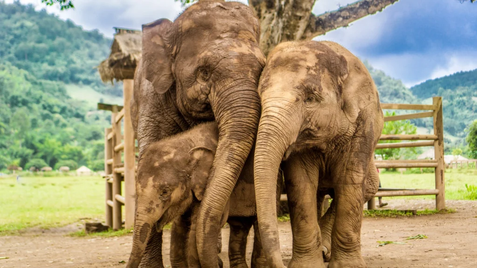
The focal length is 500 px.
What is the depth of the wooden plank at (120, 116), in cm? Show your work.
Opposite edges: (124, 109), (115, 122)
True size ≈ 29.9 cm
Size in pixels = √((124 - 115)² + (122 - 109)²) = 16 px
Depth = focal length · true size / size in pixels = 500 · 29.9 / 16 = 934.4 cm
